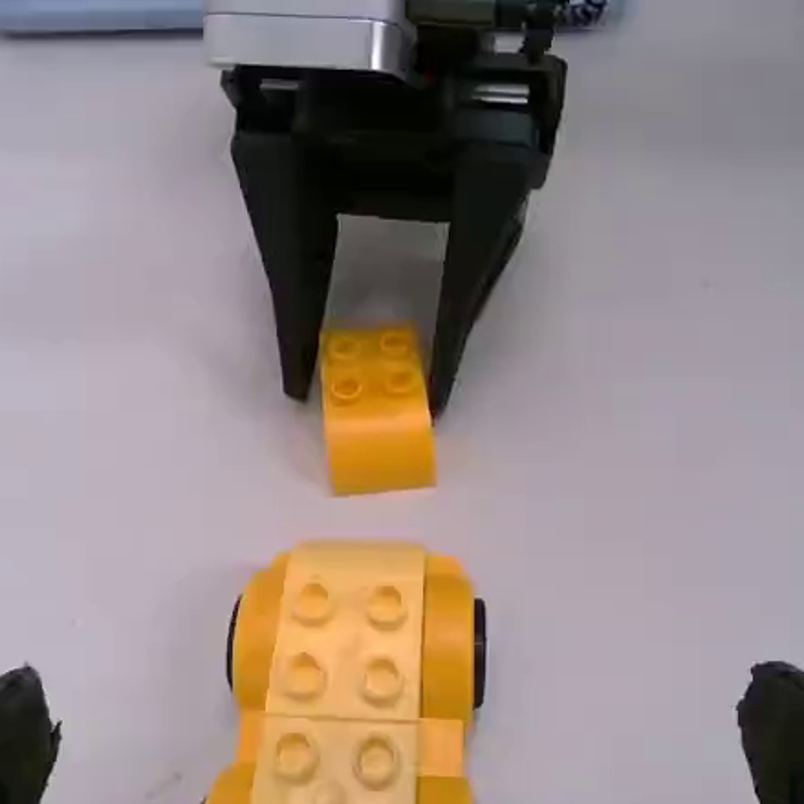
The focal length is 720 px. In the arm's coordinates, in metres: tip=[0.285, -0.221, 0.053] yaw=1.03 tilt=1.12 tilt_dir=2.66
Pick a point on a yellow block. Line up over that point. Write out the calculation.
Yellow block: pixel (376, 420)
Spot straight below the gripper: (429, 800)
Offset right in the picture ~ -0.014 m
Offset up in the picture ~ 0.106 m
Picture right, in the arm's axes = (cos(yaw), sin(yaw)) = (cos(1.03), sin(1.03)) = (0.515, 0.857)
Picture up, in the arm's axes = (-sin(yaw), cos(yaw)) = (-0.857, 0.515)
Move = offset right * picture right + offset up * picture up = -0.014 * (0.515, 0.857) + 0.106 * (-0.857, 0.515) = (-0.098, 0.043) m
Target = tip + move = (0.285, -0.221) + (-0.098, 0.043) = (0.187, -0.178) m
Distance to move = sqrt((-0.098)**2 + 0.043**2) = 0.107 m
Already lined up (within 0.02 m)? 0.107 >= 0.02, so no
